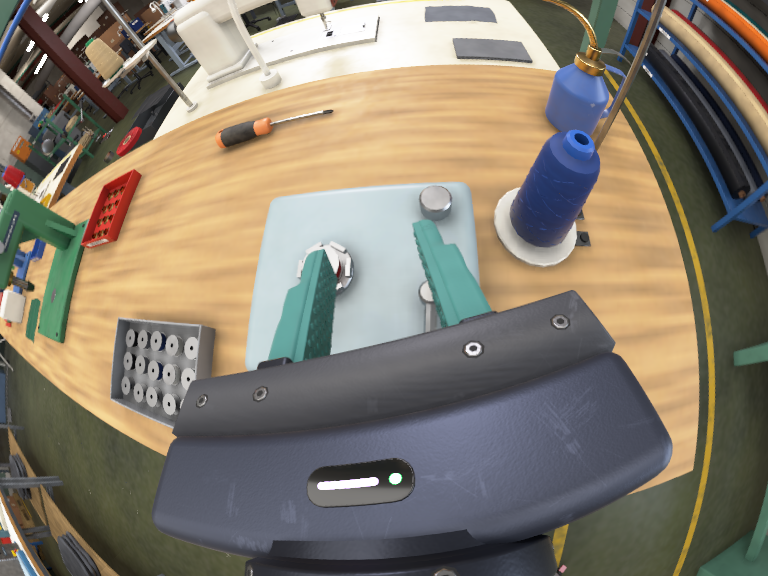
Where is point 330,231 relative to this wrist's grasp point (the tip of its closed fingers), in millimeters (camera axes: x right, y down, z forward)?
(-36, -26, 76)

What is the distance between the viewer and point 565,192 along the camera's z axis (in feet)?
0.60

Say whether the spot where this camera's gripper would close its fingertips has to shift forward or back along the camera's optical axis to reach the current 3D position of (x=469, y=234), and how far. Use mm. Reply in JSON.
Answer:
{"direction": "forward", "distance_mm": 56}

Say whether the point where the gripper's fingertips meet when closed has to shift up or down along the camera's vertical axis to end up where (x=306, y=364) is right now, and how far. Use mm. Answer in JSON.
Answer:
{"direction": "down", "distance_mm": 37}

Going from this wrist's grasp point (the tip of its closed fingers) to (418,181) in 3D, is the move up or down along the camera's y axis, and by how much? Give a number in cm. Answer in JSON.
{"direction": "up", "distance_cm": 10.4}

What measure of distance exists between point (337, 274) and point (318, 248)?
0.077 ft

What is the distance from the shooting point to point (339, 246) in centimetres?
20.9

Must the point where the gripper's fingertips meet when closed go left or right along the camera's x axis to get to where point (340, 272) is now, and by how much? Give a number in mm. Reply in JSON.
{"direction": "left", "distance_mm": 25}

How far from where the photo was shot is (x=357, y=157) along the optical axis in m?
0.35

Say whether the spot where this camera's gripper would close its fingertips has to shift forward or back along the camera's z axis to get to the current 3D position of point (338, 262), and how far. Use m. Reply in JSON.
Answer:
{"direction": "forward", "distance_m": 0.048}

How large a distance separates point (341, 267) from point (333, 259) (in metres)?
0.01

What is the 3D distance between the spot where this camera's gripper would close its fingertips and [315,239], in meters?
0.09

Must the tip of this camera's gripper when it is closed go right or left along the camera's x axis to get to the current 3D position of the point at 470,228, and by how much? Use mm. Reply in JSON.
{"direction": "right", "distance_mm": 69}

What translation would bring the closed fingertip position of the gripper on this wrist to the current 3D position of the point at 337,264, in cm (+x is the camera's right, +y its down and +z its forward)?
(-2.6, 0.3, 4.7)

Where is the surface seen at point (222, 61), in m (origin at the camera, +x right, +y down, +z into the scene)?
(-0.461, -0.646, 0.585)

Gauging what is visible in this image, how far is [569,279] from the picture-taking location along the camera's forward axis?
0.869 ft

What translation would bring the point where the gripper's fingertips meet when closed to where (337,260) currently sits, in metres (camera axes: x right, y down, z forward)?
(-0.026, 0.000, 0.048)

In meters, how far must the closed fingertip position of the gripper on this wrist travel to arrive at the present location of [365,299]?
0.06

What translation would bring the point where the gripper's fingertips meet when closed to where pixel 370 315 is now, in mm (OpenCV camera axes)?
(-4, 37, 51)
